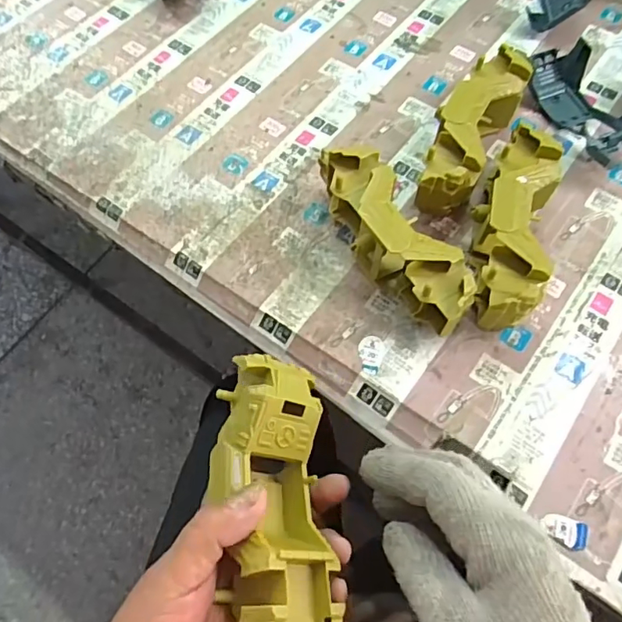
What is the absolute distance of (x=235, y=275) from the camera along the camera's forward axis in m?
0.44

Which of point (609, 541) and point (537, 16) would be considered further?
point (537, 16)

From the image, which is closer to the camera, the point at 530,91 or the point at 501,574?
the point at 501,574

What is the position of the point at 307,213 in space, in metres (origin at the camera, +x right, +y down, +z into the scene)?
(-0.003, -0.085, 0.459)

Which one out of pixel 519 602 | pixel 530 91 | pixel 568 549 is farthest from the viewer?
pixel 530 91

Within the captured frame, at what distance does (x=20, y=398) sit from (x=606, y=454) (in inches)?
44.68

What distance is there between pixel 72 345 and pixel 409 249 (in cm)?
101.8

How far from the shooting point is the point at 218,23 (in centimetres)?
57.7

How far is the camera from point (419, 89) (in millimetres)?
518

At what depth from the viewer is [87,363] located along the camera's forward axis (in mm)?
1165

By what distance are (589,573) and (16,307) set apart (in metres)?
1.25

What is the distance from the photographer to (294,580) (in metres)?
0.28

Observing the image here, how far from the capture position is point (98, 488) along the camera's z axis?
1.06 meters

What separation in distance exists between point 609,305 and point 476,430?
0.492 feet

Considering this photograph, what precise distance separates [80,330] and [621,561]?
1133mm

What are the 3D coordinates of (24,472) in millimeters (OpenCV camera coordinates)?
(-582, 328, 1073)

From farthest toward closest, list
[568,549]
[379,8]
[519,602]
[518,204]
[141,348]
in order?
[141,348], [379,8], [518,204], [568,549], [519,602]

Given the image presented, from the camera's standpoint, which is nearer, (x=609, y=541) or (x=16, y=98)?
(x=609, y=541)

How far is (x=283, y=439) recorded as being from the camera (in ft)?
1.03

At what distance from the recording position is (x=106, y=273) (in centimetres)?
125.6

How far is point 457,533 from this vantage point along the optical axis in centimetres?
26.7

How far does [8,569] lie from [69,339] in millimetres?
467

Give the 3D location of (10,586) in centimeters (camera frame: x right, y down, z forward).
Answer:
(-56.7, 51.9, 99.6)
